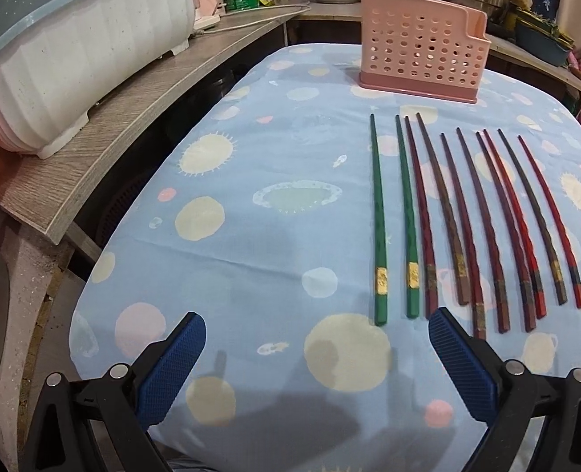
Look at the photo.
Camera distance of the point at column 327, row 386? -> 14.4 cm
Camera distance of the point at column 148, row 93? -> 27.8 cm
Camera distance of the point at column 143, row 114? -> 24.3 cm
